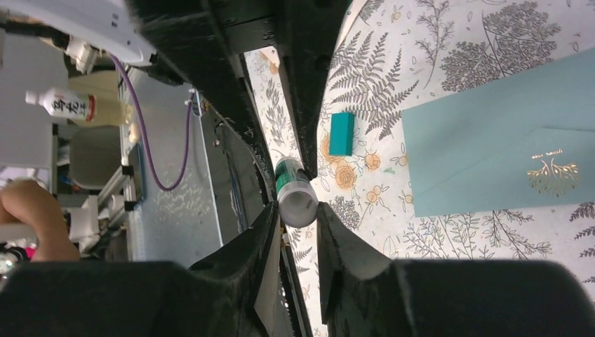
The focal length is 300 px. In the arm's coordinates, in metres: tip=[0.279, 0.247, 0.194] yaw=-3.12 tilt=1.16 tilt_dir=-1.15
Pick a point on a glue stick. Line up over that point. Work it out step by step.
Glue stick: at (296, 194)
Spot straight below the gripper: (433, 209)
Error right in the image ~ 0.006 m (measured in the arm's xy plane; from this camera angle, the point appears left of the landing spot)
Error up in the image ~ 0.007 m
Image right, in the arm's axes = (cos(yaw), sin(yaw)) = (cos(-3.12), sin(-3.12)) = (-1.000, -0.022)
Image up, in the arm's axes = (-sin(yaw), cos(yaw)) = (0.022, -1.000)
Move = error right * image right + error up * image up = 0.006 * (-1.000, -0.022) + 0.007 * (0.022, -1.000) = (-0.006, -0.007) m
Goal = tip + move = (0.279, 0.247) + (-0.006, -0.007) = (0.273, 0.240) m
Distance to move = sqrt((-0.006)**2 + (-0.007)**2) = 0.009 m
Lined up before the move (within 0.02 m)? 0.009 < 0.02, so yes
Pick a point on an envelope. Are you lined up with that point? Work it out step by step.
Envelope: at (501, 138)
Spot straight below the gripper: (433, 209)
Error right in the image ~ 0.060 m
Error up in the image ~ 0.059 m
Image right, in the arm's axes = (cos(yaw), sin(yaw)) = (cos(-3.12), sin(-3.12)) = (-1.000, -0.022)
Image up, in the arm's axes = (-sin(yaw), cos(yaw)) = (0.022, -1.000)
Move = error right * image right + error up * image up = 0.060 * (-1.000, -0.022) + 0.059 * (0.022, -1.000) = (-0.059, -0.060) m
Goal = tip + move = (0.279, 0.247) + (-0.059, -0.060) = (0.220, 0.187) m
Distance to move = sqrt((-0.059)**2 + (-0.060)**2) = 0.084 m
Lined up (within 0.02 m)? 0.084 >= 0.02, so no
